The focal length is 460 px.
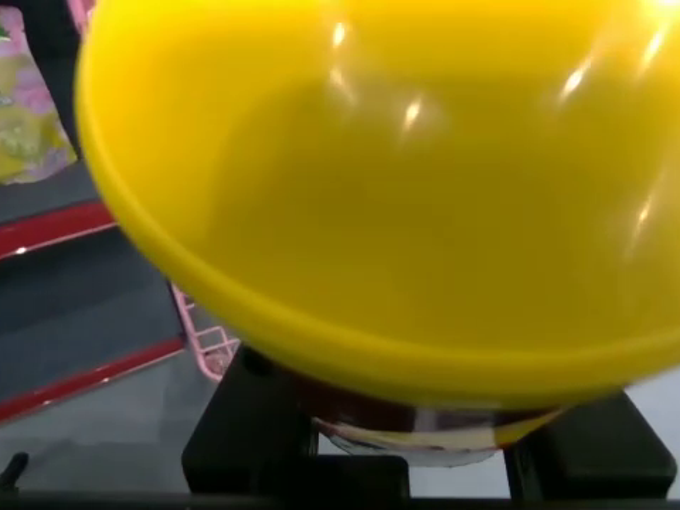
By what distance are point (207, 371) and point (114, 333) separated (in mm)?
196

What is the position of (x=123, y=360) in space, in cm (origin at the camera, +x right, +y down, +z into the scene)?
(-41.3, 20.3, 92.7)

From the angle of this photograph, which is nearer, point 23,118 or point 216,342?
point 23,118

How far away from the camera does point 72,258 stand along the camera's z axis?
1.010 m

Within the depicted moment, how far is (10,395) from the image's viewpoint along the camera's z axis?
87.9cm

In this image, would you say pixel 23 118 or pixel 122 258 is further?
pixel 122 258

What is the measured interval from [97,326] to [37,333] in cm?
10.4

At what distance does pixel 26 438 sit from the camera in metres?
0.958

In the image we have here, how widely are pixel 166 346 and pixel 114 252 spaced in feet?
0.800

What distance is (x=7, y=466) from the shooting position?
93.5cm

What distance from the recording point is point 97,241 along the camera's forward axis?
1031 mm

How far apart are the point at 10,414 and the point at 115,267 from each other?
32.1 centimetres

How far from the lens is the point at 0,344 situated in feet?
2.988

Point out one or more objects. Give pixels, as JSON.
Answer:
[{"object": "yellow-lidded maroon chips can", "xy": [449, 184]}]

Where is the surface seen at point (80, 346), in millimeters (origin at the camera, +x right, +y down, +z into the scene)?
(-494, 174, 923)

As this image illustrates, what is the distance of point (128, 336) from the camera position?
0.939 meters

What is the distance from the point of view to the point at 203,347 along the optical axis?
94.6 cm
